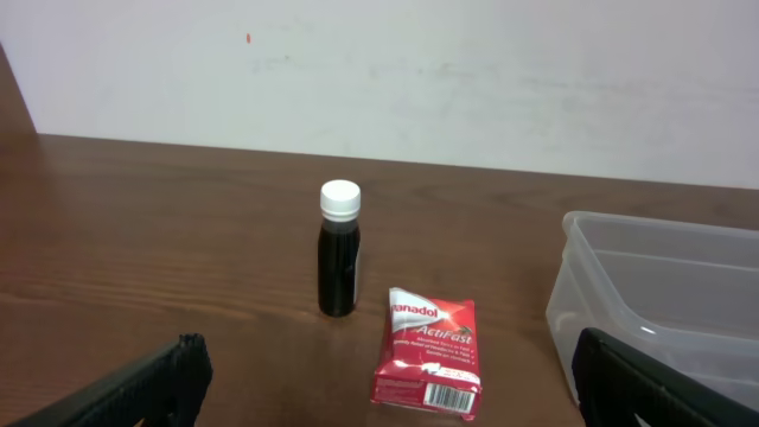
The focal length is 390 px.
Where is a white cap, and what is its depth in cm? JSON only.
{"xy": [340, 191], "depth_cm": 28.1}
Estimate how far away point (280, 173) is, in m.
0.55
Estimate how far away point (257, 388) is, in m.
0.26
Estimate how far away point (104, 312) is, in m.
0.31
